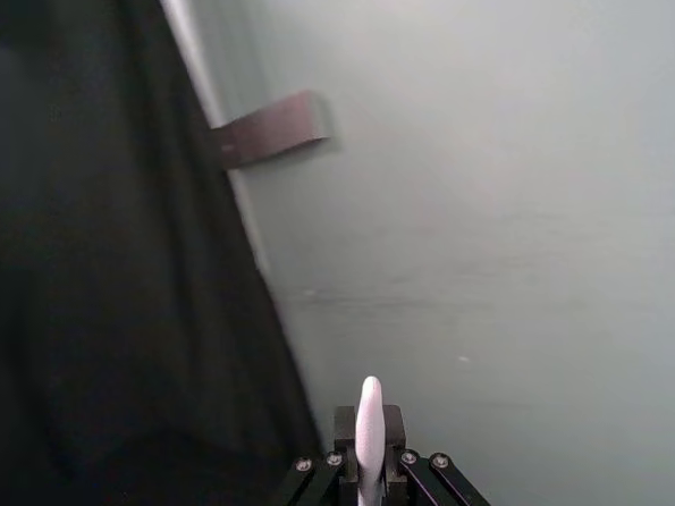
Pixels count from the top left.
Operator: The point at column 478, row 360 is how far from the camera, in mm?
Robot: I'd say 781 millimetres.
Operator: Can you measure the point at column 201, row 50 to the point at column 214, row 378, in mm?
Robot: I'd say 694 millimetres.
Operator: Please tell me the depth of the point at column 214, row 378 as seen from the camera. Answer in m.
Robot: Roughly 0.984 metres.
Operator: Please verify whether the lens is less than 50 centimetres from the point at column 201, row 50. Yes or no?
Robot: No
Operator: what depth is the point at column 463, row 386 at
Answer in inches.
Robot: It's about 32.1 inches away.
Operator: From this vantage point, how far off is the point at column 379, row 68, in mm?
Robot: Estimated at 721 millimetres.
